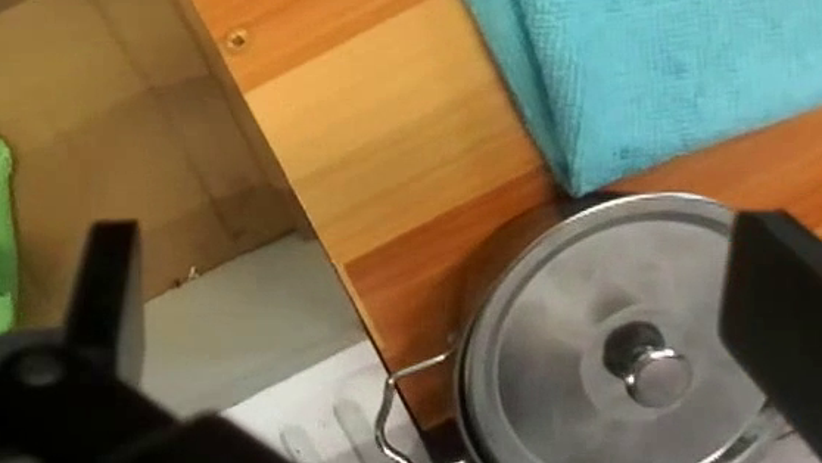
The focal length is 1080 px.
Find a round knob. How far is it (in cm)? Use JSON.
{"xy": [651, 369], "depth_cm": 31.4}
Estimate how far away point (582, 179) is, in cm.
30.7
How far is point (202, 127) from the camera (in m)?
0.41
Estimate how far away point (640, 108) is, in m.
0.30
